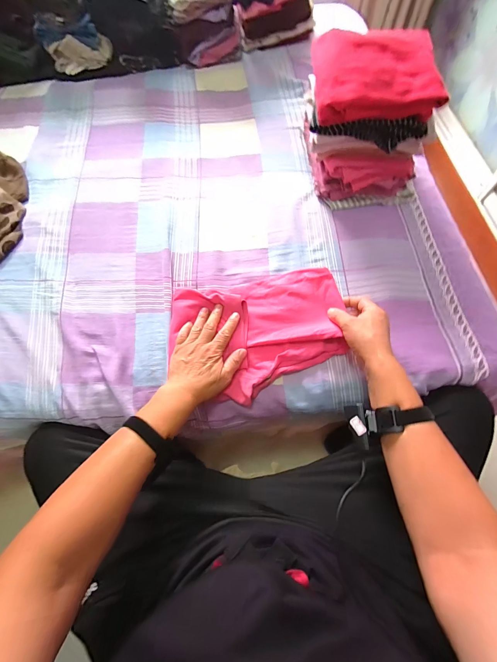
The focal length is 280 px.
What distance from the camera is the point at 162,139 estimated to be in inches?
29.40

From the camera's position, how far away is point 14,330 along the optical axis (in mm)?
554

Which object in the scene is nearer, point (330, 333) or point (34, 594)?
point (34, 594)

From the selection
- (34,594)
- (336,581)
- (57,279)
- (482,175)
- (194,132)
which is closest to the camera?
(34,594)

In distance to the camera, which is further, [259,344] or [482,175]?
[482,175]

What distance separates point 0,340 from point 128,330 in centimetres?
24.9

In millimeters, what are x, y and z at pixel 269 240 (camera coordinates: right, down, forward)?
(46, -196, 600)

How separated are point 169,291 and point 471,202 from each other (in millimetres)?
1279

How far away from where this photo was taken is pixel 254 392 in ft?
1.636

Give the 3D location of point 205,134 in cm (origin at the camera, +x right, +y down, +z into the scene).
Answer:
(-11.5, -52.9, 74.3)

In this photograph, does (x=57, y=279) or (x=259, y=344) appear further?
(x=57, y=279)

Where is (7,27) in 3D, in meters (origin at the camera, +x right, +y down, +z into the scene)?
(-0.649, -0.819, 0.746)

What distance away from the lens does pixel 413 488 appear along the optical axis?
1.117 ft

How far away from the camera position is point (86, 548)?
28.3 cm

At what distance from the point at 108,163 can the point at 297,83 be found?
0.570 m

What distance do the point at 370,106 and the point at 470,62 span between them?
110.5 centimetres

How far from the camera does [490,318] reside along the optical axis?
0.520 meters

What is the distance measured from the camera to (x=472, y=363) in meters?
0.489

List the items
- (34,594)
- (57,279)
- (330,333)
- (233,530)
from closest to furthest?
1. (34,594)
2. (233,530)
3. (330,333)
4. (57,279)

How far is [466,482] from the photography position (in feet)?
1.061

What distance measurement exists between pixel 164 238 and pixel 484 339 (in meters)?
0.669

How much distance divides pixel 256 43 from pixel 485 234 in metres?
1.066

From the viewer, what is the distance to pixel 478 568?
0.272 meters
